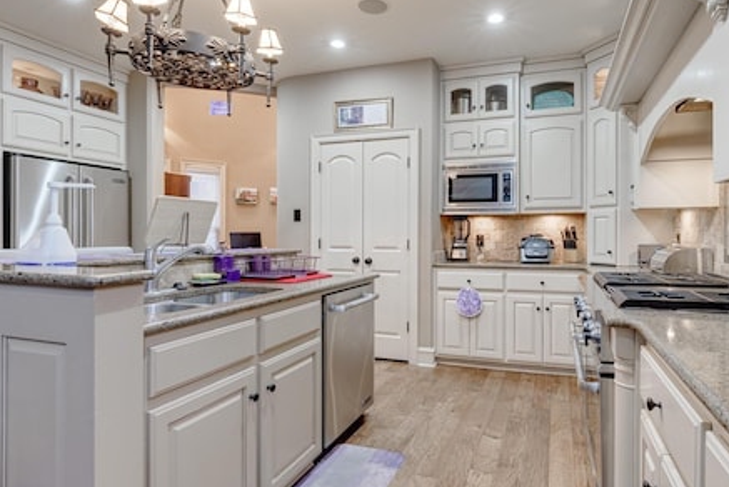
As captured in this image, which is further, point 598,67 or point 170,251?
point 598,67

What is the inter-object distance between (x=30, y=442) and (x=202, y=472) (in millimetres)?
490

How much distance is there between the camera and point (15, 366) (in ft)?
4.46

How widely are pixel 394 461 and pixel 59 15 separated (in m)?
3.86

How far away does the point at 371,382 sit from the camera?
2.90m

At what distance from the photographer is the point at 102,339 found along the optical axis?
48.7 inches

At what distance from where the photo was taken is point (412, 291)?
13.6 ft

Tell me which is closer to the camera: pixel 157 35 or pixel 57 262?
pixel 57 262

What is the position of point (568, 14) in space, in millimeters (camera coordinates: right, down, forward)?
(1476, -1652, 3083)

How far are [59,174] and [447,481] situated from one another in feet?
12.7

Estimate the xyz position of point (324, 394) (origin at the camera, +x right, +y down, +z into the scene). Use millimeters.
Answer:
(-185, 765, 2376)

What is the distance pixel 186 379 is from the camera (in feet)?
4.98

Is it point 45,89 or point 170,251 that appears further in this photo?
point 45,89

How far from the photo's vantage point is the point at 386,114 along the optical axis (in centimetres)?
422

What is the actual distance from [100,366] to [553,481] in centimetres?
197

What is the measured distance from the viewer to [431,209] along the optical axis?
4088mm

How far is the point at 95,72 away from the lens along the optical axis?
174 inches

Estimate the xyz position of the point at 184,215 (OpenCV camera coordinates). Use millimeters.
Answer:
(-873, -140, 2370)

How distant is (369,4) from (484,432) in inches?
114

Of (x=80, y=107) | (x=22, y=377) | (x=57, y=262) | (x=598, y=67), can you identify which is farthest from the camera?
(x=80, y=107)

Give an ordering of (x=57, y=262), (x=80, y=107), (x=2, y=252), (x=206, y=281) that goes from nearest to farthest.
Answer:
(x=57, y=262)
(x=2, y=252)
(x=206, y=281)
(x=80, y=107)

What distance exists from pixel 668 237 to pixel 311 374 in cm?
276

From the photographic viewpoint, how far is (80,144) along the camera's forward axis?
4.28 metres
